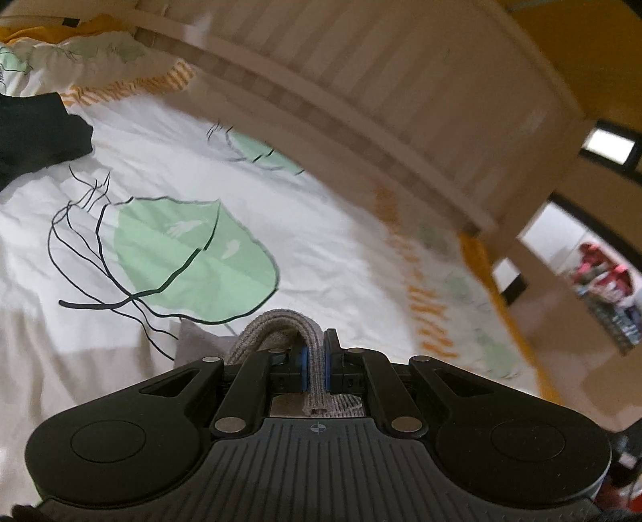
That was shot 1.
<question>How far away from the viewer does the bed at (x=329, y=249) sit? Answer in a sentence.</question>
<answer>The bed at (x=329, y=249) lies at roughly 51.4 cm from the camera.</answer>
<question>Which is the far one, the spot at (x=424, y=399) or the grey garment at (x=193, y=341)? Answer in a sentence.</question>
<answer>From the camera's viewpoint, the farther of the spot at (x=424, y=399) and the grey garment at (x=193, y=341) is the grey garment at (x=193, y=341).</answer>
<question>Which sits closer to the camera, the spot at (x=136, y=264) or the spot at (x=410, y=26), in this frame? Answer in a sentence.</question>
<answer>In the depth comparison of the spot at (x=136, y=264) and the spot at (x=410, y=26), the closer one is the spot at (x=136, y=264).</answer>
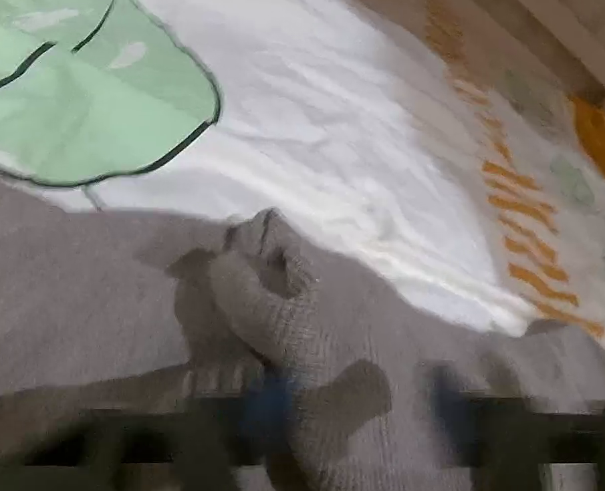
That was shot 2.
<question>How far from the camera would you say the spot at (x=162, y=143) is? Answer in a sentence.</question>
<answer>From the look of it, the spot at (x=162, y=143) is 23.9 cm from the camera.</answer>
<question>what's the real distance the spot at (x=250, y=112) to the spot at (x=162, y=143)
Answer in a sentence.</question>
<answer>The straight-line distance between the spot at (x=250, y=112) and the spot at (x=162, y=143) is 8.5 cm.</answer>
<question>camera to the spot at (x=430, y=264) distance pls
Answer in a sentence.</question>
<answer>From the viewpoint of this photo, the spot at (x=430, y=264) is 30.2 cm away.</answer>
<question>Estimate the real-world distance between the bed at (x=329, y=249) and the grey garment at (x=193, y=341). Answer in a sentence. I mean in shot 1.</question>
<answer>The distance from the bed at (x=329, y=249) to the grey garment at (x=193, y=341) is 33.7 cm.</answer>
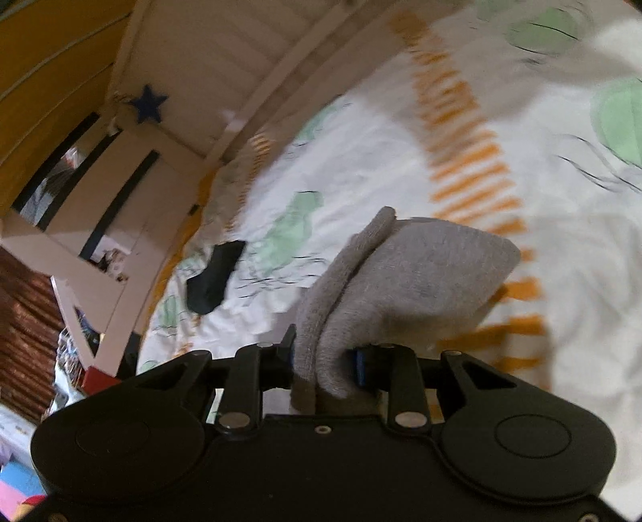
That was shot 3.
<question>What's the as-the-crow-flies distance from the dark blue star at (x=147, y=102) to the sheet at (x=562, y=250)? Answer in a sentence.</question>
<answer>Measured in 3D, the distance from the dark blue star at (x=147, y=102) to the sheet at (x=562, y=250) is 171.5 cm.</answer>
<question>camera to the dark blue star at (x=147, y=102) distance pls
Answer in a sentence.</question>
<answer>The camera's distance to the dark blue star at (x=147, y=102) comes out to 118.1 cm.</answer>
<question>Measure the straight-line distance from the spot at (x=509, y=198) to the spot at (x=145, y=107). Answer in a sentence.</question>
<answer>The distance from the spot at (x=509, y=198) to the spot at (x=145, y=107) is 166.9 cm.</answer>
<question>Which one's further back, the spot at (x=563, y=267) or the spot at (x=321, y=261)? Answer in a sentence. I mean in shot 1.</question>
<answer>Of the two, the spot at (x=563, y=267) and the spot at (x=321, y=261), the farther is the spot at (x=563, y=267).</answer>
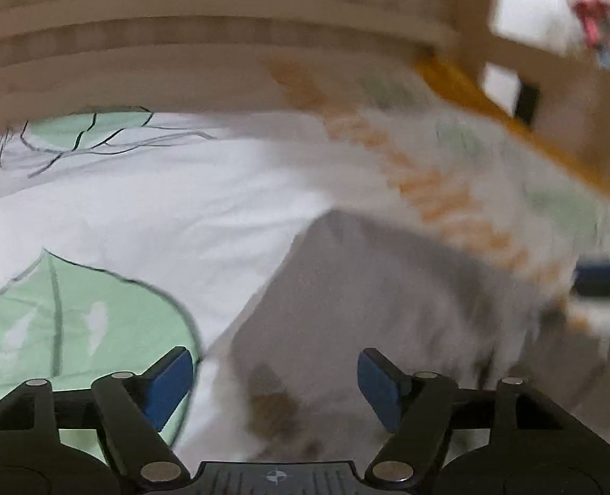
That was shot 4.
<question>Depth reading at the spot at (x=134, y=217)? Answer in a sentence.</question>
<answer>Relative to the camera, the spot at (x=134, y=217) sits at a depth of 34.5 cm.</answer>
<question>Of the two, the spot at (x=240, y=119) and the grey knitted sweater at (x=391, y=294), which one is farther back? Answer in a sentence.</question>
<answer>Seen from the camera, of the spot at (x=240, y=119) and the grey knitted sweater at (x=391, y=294) the further one is the spot at (x=240, y=119).</answer>
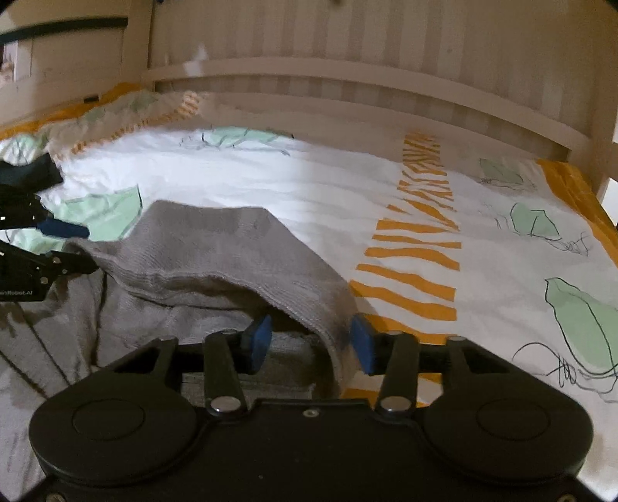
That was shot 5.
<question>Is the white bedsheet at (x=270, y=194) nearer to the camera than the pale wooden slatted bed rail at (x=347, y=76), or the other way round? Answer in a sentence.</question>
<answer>In the depth comparison of the pale wooden slatted bed rail at (x=347, y=76) and the white bedsheet at (x=270, y=194), the closer one is the white bedsheet.</answer>
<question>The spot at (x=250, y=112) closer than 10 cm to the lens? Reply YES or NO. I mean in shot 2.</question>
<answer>NO</answer>
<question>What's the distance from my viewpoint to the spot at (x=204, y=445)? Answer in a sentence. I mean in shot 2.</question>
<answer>Along the camera's viewing axis, the spot at (x=204, y=445) is 8.5 cm out.</answer>
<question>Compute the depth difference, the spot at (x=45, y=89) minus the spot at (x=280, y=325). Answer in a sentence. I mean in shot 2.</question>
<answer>Along the optical axis, the spot at (x=45, y=89) is offset behind the spot at (x=280, y=325) by 7.2 cm.</answer>
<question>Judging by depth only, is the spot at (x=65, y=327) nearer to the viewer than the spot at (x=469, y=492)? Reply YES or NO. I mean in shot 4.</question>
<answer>NO</answer>
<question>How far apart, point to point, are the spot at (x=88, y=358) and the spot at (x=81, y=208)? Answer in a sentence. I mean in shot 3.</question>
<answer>distance from the spot at (x=88, y=358) to the spot at (x=81, y=208) is roughly 79.0 cm</answer>
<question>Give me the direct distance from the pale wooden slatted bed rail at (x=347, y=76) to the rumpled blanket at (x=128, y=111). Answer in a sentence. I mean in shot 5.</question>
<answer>The actual distance between the pale wooden slatted bed rail at (x=347, y=76) and the rumpled blanket at (x=128, y=111) is close to 76.7 cm.</answer>
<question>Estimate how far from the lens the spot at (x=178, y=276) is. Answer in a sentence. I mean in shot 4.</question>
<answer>The spot at (x=178, y=276) is at a depth of 29.6 cm.</answer>
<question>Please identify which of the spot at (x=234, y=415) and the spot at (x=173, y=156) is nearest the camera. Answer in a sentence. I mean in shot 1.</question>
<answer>Comparing the spot at (x=234, y=415) and the spot at (x=173, y=156), the smaller distance from the camera belongs to the spot at (x=234, y=415).</answer>
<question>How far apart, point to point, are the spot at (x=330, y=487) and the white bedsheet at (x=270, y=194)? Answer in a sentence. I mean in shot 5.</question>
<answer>From the spot at (x=330, y=487) to the white bedsheet at (x=270, y=194) it is 36.4 cm.</answer>
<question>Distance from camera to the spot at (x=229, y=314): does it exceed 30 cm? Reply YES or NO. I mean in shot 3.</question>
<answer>YES</answer>
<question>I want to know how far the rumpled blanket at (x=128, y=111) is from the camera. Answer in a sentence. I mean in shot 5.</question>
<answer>Measured from the camera, the rumpled blanket at (x=128, y=111) is 77.1 cm away.</answer>
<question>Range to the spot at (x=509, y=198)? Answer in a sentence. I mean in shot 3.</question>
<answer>The camera sees the spot at (x=509, y=198) at a depth of 22.9 cm.</answer>
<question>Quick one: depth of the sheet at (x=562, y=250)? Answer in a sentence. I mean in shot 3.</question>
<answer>Seen from the camera, the sheet at (x=562, y=250) lies at a depth of 16.7 cm.</answer>
